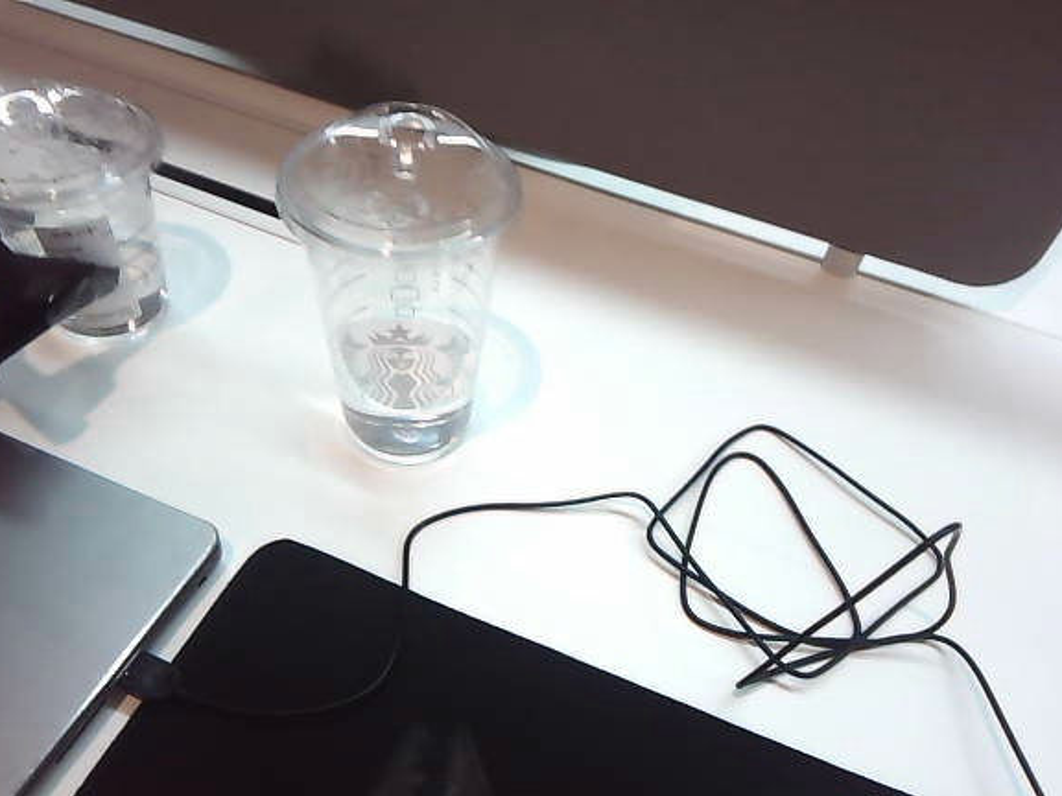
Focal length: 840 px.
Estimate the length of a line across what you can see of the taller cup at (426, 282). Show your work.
Actual size ≈ 15.0 cm
Endpoints: (372, 108), (469, 417)
Apparent size = √((469 - 372)² + (417 - 108)²) = 324 px
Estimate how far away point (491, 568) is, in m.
0.39
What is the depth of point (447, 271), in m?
0.33
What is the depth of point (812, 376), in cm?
48.9
